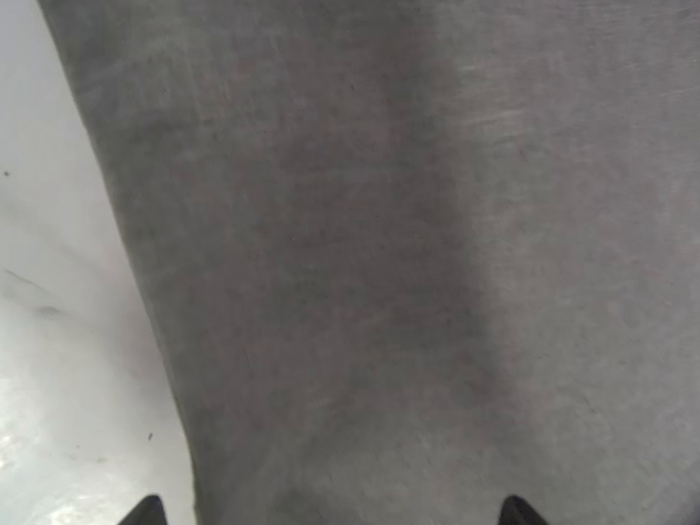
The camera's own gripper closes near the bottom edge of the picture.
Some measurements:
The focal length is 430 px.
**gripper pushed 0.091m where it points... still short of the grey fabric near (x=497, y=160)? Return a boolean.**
False

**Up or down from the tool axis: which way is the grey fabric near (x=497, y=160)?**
Up.

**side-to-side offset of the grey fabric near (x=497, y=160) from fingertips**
Right by 4.6cm.

